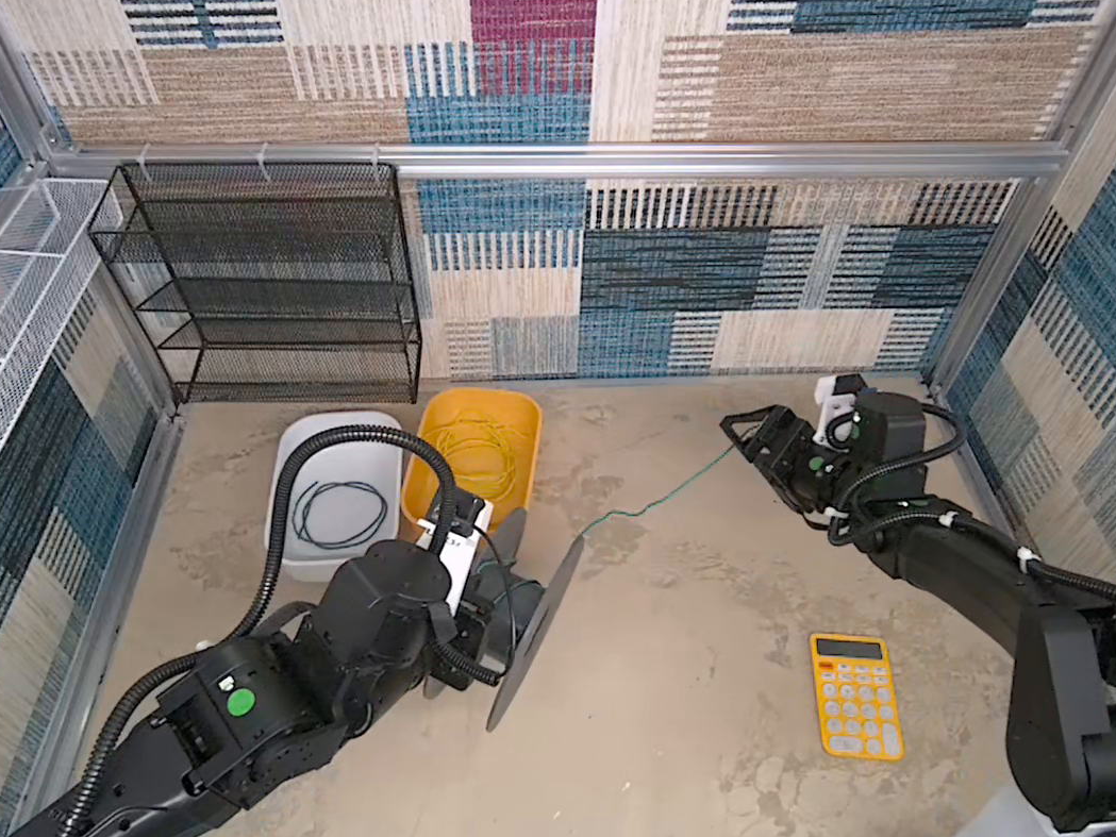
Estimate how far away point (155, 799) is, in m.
0.423
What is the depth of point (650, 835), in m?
0.817
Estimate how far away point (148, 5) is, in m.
0.840
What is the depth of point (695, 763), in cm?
86.9
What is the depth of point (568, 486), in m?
1.115
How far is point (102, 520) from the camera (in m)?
1.085
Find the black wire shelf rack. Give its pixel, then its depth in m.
(261, 282), 1.123 m
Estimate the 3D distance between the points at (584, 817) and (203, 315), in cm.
84.2
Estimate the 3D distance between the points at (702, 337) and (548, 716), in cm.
62.8
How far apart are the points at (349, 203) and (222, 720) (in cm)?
76.0
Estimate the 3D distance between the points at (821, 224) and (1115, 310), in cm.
35.3
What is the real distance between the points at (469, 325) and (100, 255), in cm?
49.3
